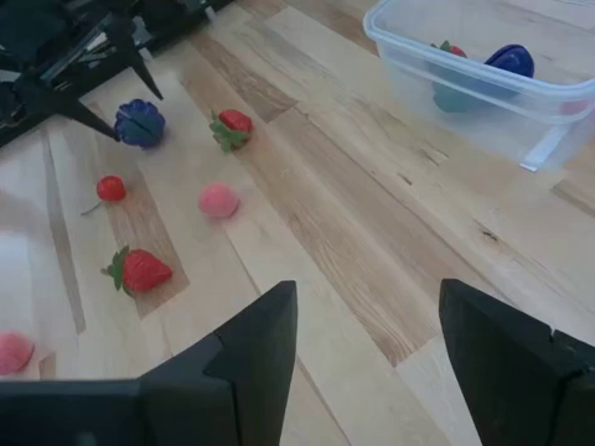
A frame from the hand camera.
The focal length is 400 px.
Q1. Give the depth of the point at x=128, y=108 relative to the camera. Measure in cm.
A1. approx. 42.5 centimeters

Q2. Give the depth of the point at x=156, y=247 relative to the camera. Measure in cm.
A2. approx. 36.0 centimeters

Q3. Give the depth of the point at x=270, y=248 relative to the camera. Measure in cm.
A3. approx. 31.4 centimeters

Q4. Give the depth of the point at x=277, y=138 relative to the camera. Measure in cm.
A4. approx. 38.6 centimeters

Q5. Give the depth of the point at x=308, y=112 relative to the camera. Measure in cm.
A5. approx. 39.2 centimeters

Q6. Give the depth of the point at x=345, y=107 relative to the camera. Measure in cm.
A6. approx. 37.8 centimeters

